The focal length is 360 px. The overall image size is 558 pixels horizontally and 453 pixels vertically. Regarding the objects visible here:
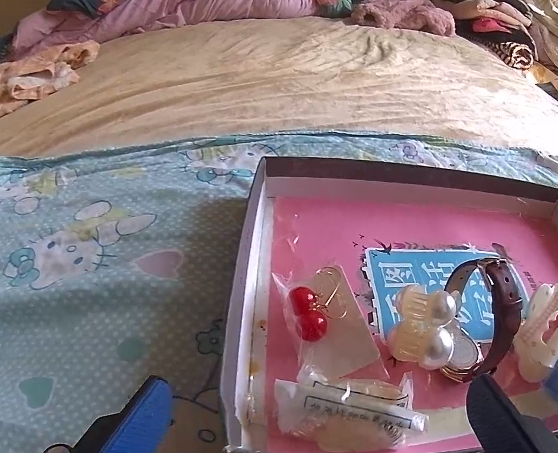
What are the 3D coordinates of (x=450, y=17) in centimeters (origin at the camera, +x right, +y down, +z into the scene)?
(64.4, -87.2, 117.2)

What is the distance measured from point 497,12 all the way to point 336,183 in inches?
61.91

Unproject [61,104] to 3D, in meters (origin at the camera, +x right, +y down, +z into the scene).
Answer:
(-0.404, -0.239, 0.564)

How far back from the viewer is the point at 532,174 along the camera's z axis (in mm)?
370

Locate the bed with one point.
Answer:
(23, 289)

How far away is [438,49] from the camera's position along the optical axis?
947 mm

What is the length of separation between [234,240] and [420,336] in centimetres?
14.6

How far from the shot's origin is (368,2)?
133.8cm

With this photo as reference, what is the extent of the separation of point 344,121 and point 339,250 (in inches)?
9.31

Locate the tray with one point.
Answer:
(241,318)

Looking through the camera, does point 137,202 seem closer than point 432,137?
Yes

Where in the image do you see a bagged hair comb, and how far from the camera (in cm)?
(348,416), 13.9 cm

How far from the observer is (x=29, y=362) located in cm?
18.4

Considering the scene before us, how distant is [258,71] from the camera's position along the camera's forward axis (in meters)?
0.617

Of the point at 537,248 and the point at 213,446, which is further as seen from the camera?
the point at 537,248

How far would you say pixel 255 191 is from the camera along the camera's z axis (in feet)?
0.856

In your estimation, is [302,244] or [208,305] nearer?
[208,305]

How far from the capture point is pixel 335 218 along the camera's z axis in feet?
0.931

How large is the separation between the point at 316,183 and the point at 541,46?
170.3cm

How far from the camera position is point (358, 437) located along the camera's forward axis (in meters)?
0.139
